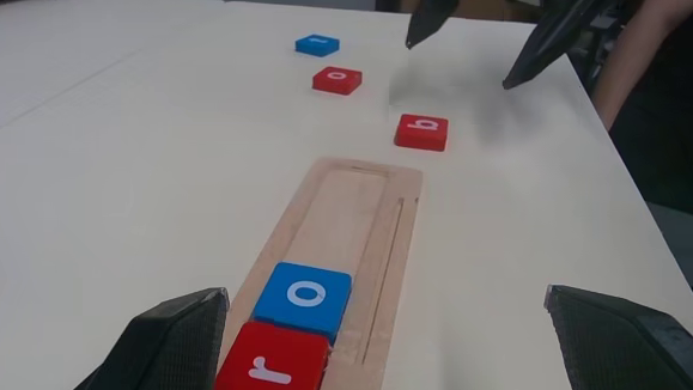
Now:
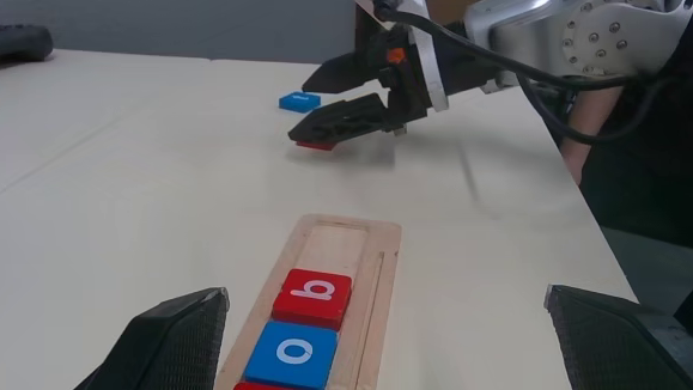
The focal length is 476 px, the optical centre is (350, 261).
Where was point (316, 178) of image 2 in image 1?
[333, 123]
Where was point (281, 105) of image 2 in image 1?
[298, 48]
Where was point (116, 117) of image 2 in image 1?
[125, 56]
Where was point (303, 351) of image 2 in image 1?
[315, 293]
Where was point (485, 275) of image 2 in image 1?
[510, 227]
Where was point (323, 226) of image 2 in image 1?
[340, 170]
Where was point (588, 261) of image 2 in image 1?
[620, 217]
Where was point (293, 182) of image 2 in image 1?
[309, 126]
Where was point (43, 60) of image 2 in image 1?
out of view
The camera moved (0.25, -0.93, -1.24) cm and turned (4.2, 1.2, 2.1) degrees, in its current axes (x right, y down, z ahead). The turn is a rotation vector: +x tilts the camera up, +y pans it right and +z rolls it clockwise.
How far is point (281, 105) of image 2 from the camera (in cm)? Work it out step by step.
Match in image 1: (298, 48)
Lens distortion: small
Without the rotation = (298, 48) rotated by (-4.2, -1.2, -2.1) degrees = (283, 90)
Parallax in y = 90 - 105 = -15 px
Pixels from centre = 90 - 261 = -171 px
Depth = (focal length × move down - pixels from centre × move ahead) / parallax = (476 × (-0.93) - (-171) × (-1.24)) / (-15) = (-442.68 - 212.04) / (-15) = -654.72 / (-15) = 43.6 cm
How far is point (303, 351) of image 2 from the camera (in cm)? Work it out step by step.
Match in image 1: (315, 293)
Lens distortion: small
Without the rotation = (315, 293) rotated by (-4.2, -1.2, -2.1) degrees = (306, 330)
Parallax in y = 330 - 351 = -21 px
Pixels from centre = 330 - 261 = 69 px
Depth = (focal length × move down - pixels from centre × move ahead) / parallax = (476 × (-0.93) - 69 × (-1.24)) / (-21) = (-442.68 - (-85.56)) / (-21) = -357.12 / (-21) = 17.0 cm
